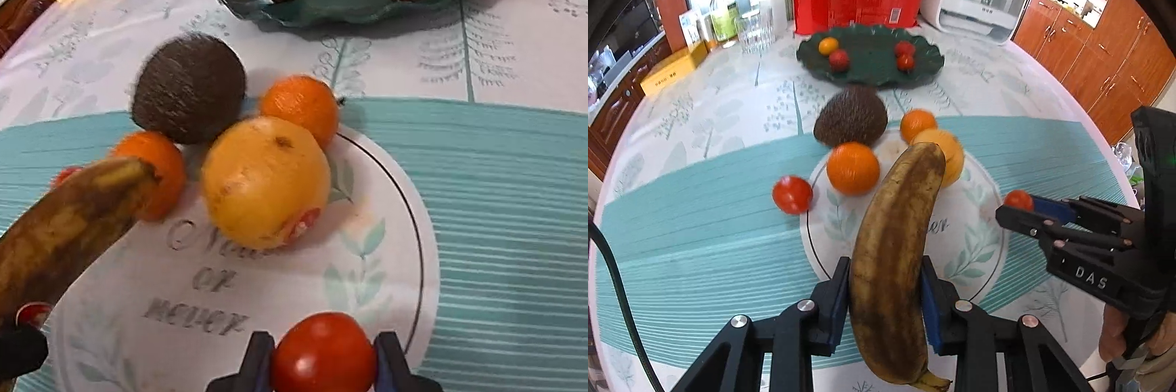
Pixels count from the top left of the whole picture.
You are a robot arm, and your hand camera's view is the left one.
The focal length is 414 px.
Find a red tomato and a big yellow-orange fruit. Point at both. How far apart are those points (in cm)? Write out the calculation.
Red tomato: pixel (323, 361), depth ≈ 10.4 cm
Big yellow-orange fruit: pixel (265, 182), depth ≈ 14.7 cm
Gap across the image ≈ 5.6 cm
Depth gap = 14.7 - 10.4 = 4.3 cm
Total distance = sqrt(gap across the image^2 + depth gap^2) = sqrt(5.6^2 + 4.3^2) = 7.1 cm
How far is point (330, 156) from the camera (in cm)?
20.6
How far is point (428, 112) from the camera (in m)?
0.208
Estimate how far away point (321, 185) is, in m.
0.160
